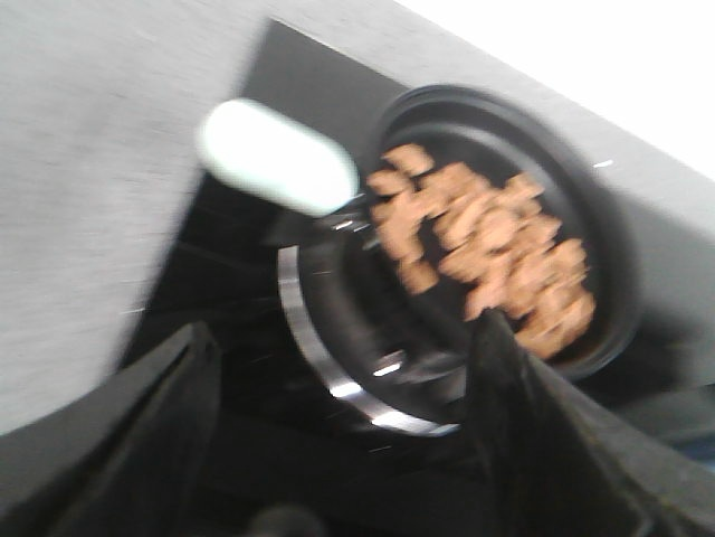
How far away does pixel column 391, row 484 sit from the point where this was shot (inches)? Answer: 11.0
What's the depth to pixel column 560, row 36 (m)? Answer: 0.492
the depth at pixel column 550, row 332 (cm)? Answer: 27.2
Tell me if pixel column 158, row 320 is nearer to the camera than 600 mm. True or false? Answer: True.
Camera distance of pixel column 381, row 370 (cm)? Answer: 29.0
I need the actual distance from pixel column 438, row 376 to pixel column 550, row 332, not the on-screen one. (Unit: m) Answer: 0.067
